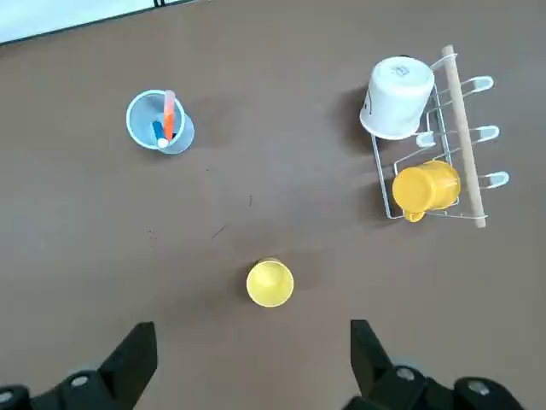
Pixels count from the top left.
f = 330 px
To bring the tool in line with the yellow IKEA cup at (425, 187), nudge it right.
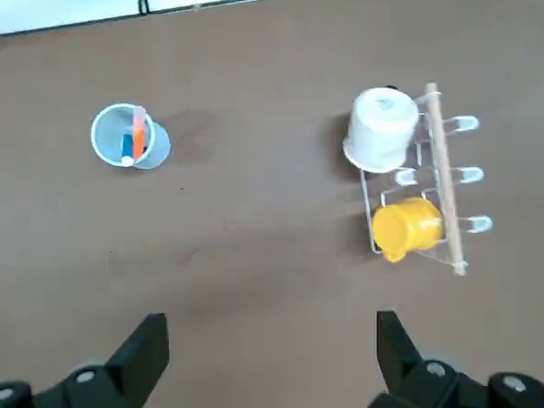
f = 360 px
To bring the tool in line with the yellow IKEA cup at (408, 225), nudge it right.
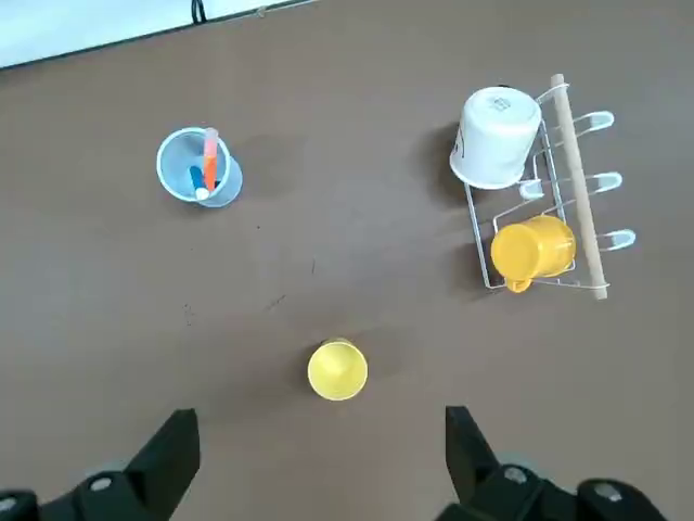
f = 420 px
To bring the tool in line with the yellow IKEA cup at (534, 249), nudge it right.
